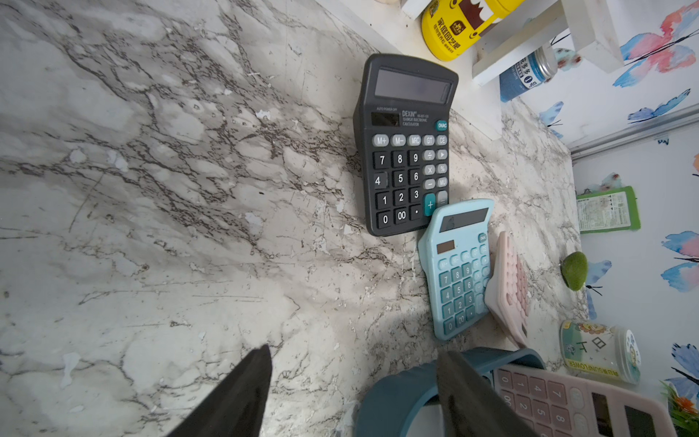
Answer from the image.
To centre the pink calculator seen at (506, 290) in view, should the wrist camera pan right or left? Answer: right
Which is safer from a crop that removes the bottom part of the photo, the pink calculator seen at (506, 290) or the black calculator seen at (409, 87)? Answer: the black calculator
